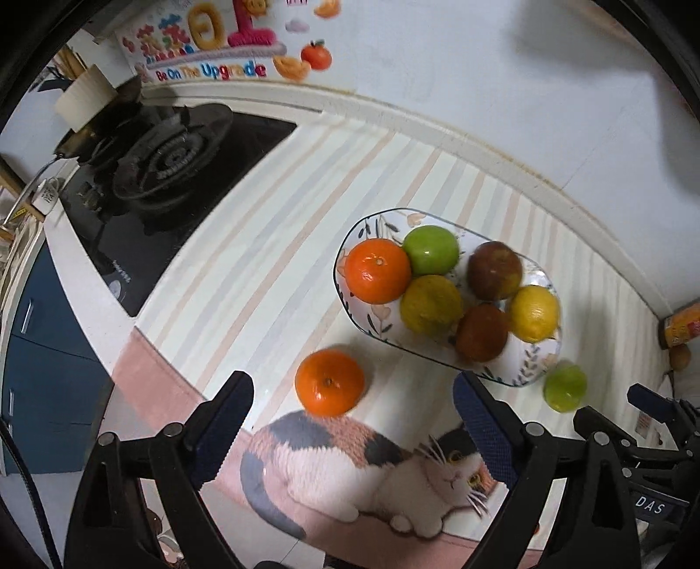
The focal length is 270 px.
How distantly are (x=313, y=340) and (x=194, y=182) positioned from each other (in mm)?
313

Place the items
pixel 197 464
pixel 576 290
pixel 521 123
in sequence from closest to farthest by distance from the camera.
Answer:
1. pixel 197 464
2. pixel 521 123
3. pixel 576 290

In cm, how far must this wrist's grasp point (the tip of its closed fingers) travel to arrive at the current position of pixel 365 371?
13.9

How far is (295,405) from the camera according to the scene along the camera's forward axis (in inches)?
9.87

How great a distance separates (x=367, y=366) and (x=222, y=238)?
23.9 centimetres

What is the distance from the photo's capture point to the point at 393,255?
241 mm

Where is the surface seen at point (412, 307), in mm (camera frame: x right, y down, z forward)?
(52, 9, 229)

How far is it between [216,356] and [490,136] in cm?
46.7

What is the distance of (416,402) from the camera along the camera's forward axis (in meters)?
0.252

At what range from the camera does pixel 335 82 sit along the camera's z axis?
347 millimetres

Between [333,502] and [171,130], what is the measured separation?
25.24 inches

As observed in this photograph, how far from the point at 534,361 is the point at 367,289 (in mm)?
207

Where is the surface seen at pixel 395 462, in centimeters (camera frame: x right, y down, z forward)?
(4.3, 16.5, 23.1)

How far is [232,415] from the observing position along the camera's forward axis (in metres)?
0.089

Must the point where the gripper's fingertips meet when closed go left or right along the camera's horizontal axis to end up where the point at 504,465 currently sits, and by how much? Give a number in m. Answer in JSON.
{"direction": "right", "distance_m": 0.049}

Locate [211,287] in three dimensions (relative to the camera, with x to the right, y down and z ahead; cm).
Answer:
(-16.7, -1.2, 29.1)

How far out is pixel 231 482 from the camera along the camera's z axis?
218 mm

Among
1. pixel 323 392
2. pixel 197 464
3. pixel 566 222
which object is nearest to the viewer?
pixel 197 464

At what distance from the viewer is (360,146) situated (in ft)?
1.209

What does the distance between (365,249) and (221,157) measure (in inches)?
12.42

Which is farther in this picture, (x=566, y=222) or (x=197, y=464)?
(x=566, y=222)

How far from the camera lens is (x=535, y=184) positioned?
0.315 meters

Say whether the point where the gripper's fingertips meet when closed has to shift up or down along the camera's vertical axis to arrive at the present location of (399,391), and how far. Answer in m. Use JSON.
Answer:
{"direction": "down", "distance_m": 0.059}

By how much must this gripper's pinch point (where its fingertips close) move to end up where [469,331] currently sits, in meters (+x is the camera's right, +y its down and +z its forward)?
(0.106, -0.005, 0.094)

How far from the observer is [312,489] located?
0.220 meters

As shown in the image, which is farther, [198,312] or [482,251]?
[198,312]

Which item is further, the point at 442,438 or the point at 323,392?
the point at 442,438
